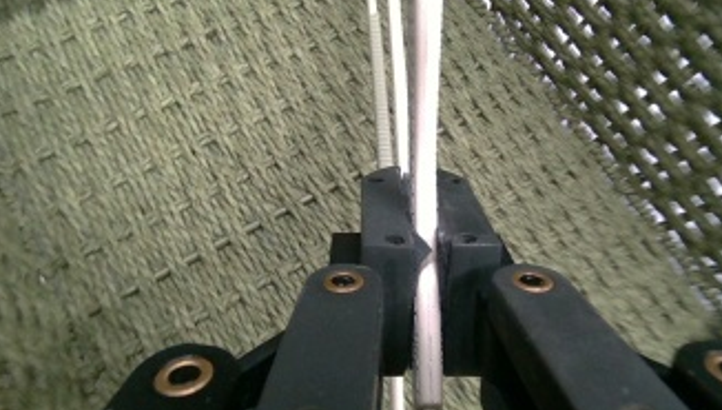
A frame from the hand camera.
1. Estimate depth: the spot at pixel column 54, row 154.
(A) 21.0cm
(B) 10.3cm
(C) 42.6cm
(A) 21.0cm
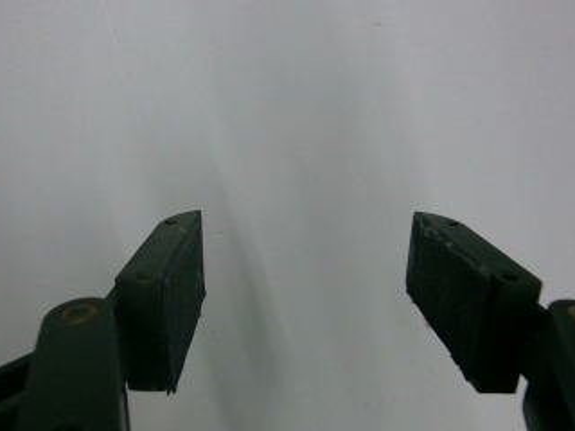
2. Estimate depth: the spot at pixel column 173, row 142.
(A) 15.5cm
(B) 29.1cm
(A) 15.5cm
